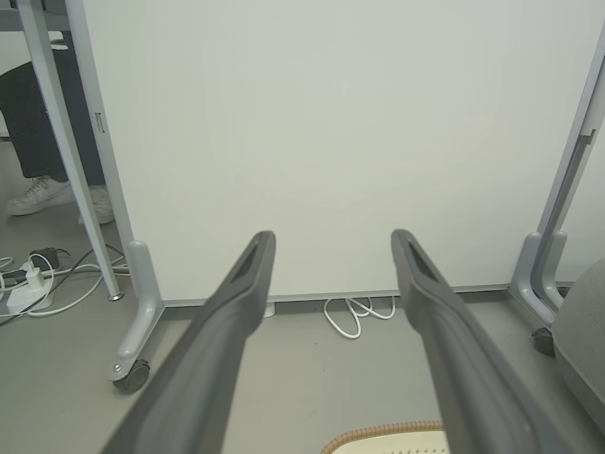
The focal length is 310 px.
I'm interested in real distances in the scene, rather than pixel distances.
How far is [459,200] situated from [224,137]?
536 mm

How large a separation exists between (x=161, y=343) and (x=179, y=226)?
11.91 inches

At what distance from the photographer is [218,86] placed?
0.582m

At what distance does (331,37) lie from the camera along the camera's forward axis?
0.542 m

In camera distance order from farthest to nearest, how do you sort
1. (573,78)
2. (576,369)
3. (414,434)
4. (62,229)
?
(62,229), (573,78), (576,369), (414,434)

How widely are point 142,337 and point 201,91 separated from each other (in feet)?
1.741

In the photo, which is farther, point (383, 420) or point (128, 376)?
point (128, 376)

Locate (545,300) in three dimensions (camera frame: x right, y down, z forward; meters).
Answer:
(0.669, 0.205, 0.770)

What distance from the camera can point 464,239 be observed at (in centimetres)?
73.5

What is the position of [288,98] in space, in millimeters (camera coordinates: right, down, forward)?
(-25, -248, 590)

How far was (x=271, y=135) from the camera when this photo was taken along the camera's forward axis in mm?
622

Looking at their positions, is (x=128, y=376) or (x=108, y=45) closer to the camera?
(x=108, y=45)

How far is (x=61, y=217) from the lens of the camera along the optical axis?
155.0 cm

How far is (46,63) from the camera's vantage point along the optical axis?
0.699 m

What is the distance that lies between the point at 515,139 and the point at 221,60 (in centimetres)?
62.8

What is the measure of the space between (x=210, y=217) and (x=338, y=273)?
327 mm

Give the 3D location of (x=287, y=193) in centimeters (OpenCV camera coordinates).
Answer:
(-3.0, -7.3, 67.8)

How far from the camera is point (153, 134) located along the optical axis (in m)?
0.623

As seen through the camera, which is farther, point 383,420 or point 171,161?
point 171,161

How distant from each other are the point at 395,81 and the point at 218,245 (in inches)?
20.47

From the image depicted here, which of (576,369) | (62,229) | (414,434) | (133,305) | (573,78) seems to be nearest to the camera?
(414,434)

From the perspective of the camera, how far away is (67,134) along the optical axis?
751 mm

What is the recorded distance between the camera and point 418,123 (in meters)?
0.607
